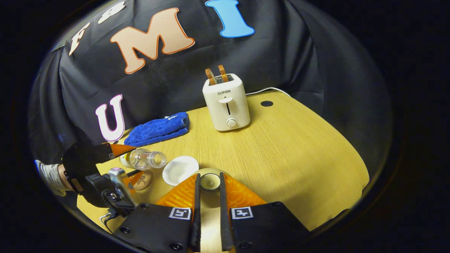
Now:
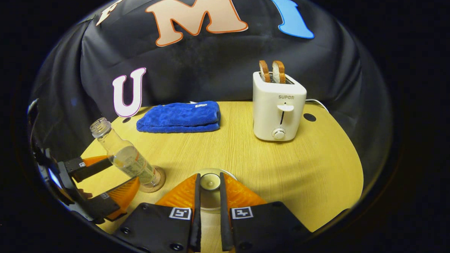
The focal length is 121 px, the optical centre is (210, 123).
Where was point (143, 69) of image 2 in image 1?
[120, 95]
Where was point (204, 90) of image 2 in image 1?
[174, 104]
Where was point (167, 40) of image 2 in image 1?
[133, 67]
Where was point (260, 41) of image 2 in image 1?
[208, 50]
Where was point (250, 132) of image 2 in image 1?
[213, 128]
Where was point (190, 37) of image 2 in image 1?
[151, 62]
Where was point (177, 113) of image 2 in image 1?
[155, 128]
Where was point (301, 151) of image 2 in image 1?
[260, 132]
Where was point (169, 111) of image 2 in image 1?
[148, 127]
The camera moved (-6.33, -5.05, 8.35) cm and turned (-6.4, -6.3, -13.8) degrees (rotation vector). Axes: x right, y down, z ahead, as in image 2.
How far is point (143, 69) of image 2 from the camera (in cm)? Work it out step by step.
In image 1: (120, 95)
Lens distortion: too large to triangulate
Estimated depth ≈ 50.4 cm
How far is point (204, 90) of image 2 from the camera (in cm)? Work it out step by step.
In image 1: (174, 104)
Lens distortion: too large to triangulate
Estimated depth ≈ 55.4 cm
